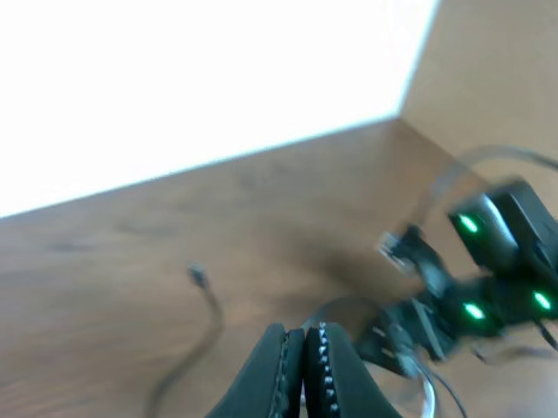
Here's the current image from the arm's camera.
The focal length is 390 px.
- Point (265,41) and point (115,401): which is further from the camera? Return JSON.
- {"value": "point (265,41)"}
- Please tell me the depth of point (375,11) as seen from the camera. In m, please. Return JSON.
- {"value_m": 0.830}
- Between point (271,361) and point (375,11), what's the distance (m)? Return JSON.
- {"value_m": 0.911}
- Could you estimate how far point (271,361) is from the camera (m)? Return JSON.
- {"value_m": 0.074}
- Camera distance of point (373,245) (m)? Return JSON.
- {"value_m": 0.710}
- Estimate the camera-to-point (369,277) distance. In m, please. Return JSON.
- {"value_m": 0.654}
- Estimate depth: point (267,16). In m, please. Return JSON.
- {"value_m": 0.688}
